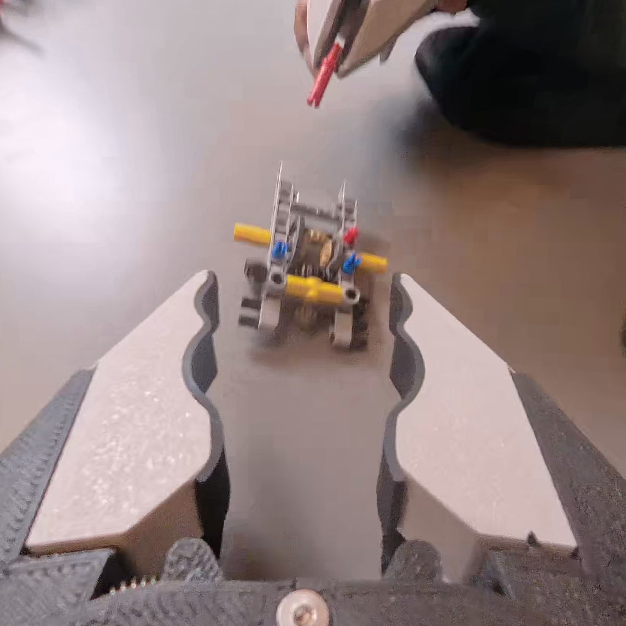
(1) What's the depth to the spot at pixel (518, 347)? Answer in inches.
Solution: 8 in.
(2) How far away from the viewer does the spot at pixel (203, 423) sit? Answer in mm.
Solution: 79 mm.
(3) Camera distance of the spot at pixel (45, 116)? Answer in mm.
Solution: 234 mm.
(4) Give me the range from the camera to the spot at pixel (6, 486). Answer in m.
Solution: 0.07 m.
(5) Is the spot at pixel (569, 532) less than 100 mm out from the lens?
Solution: Yes.
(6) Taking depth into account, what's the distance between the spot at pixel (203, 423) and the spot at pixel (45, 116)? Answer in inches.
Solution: 9 in.
